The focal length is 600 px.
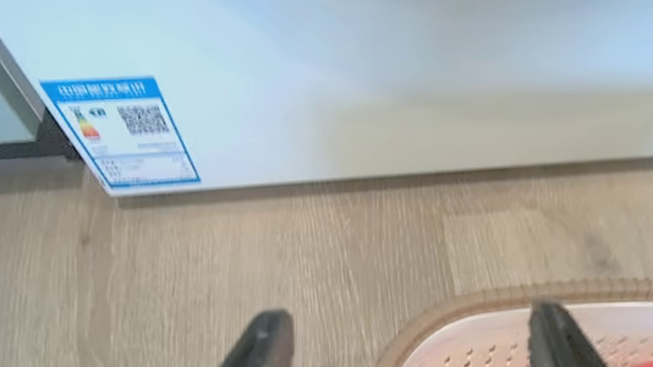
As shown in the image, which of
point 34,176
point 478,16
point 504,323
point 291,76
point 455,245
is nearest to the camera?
point 504,323

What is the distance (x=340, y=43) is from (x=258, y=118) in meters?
0.09

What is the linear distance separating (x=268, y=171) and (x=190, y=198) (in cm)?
8.7

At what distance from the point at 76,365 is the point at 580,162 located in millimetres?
426

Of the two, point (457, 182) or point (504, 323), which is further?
point (457, 182)

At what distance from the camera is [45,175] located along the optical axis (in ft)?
1.77

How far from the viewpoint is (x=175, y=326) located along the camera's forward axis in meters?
0.45

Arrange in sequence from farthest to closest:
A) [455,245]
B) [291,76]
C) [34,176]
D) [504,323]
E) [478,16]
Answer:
1. [34,176]
2. [455,245]
3. [291,76]
4. [478,16]
5. [504,323]

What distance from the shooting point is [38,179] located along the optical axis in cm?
53.9

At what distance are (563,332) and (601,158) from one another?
0.42 metres

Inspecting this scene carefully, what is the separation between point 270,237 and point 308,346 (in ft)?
0.32

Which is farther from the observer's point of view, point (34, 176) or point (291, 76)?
point (34, 176)

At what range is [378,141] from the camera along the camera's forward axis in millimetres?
434

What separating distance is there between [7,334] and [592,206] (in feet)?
1.51

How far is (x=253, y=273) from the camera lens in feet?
1.54

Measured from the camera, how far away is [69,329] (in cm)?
45.9

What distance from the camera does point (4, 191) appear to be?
53.6cm

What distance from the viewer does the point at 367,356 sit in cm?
41.7

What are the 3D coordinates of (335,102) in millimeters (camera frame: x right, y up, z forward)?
(7, 52, 397)

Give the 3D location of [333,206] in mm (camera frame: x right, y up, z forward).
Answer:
(6, -19, 497)

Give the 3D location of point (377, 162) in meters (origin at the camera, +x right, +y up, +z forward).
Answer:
(0.039, 0.016, 0.454)

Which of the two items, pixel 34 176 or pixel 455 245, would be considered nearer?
pixel 455 245

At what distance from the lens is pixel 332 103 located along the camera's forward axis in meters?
0.40
